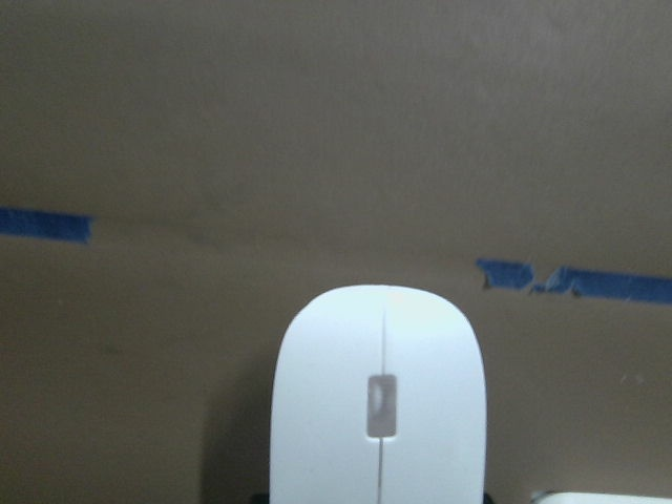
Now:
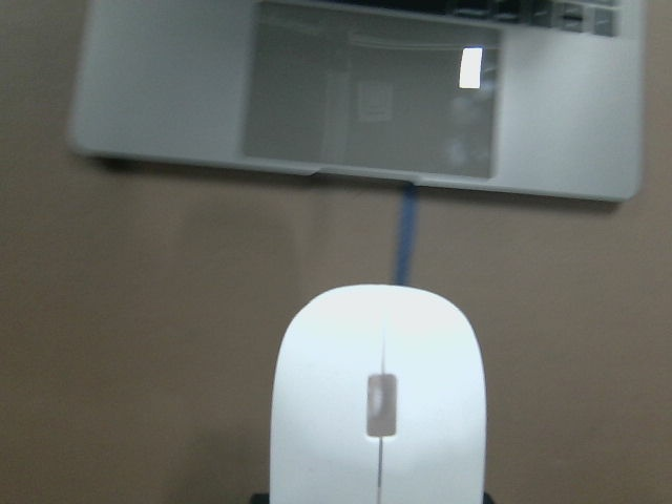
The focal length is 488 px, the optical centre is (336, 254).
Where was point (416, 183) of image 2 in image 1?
out of view
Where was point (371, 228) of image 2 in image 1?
out of view
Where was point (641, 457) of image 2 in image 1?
out of view
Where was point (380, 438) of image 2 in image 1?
moved
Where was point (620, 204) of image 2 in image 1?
out of view
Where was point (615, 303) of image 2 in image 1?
out of view
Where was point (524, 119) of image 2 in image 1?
out of view
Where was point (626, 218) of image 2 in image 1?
out of view
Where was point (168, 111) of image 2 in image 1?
out of view
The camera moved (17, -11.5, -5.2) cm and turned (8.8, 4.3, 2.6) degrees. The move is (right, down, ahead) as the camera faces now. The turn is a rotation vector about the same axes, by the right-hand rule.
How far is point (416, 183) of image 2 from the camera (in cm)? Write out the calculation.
Match in image 1: out of view, so can't triangulate
Depth by eye ≈ 26.7 cm
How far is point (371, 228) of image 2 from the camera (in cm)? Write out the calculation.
Match in image 1: out of view, so can't triangulate
Depth by eye ≈ 26.4 cm
